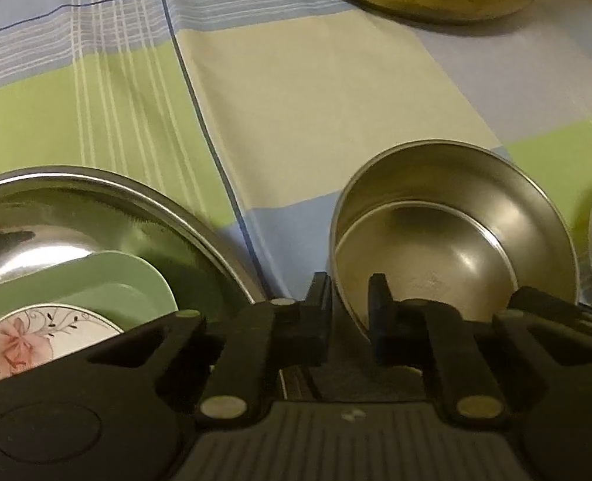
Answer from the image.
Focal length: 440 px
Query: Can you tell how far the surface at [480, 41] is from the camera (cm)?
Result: 30.3cm.
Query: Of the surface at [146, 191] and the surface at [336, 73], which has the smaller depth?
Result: The surface at [146, 191].
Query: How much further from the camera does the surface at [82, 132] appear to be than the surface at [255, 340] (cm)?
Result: 14.5cm.
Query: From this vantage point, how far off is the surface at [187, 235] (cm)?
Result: 18.0cm.
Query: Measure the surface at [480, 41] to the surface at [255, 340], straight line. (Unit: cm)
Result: 32.0cm.
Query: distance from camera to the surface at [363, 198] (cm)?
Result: 19.5cm.
